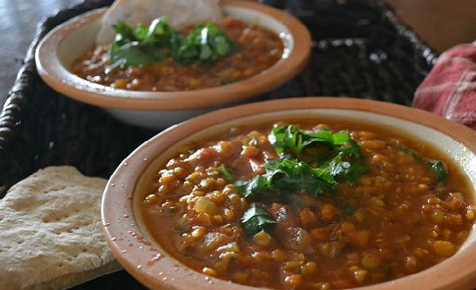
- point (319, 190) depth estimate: 478 millimetres
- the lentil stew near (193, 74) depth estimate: 620 millimetres
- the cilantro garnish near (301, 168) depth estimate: 481 millimetres
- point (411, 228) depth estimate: 471 millimetres
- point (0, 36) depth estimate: 761 millimetres
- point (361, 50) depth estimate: 701 millimetres
